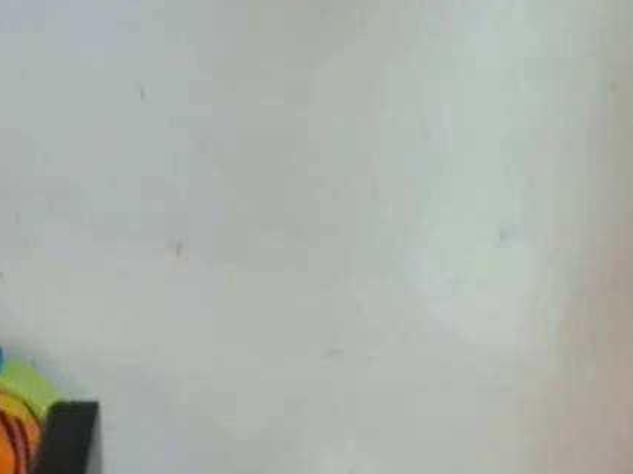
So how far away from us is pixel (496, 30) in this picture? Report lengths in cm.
Along the camera's viewing axis, pixel (496, 30) is 35.1 cm out.
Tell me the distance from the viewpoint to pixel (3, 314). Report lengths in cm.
Measured from the camera, pixel (3, 314) is 34.4 cm away.
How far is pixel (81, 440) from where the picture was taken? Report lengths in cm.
From the lens, pixel (81, 440) is about 13.9 cm away.
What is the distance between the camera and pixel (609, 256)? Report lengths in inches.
The range from the camera to pixel (609, 256) is 15.0 in.
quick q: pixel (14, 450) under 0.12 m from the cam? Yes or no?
no
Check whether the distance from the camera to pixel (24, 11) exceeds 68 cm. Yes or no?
no
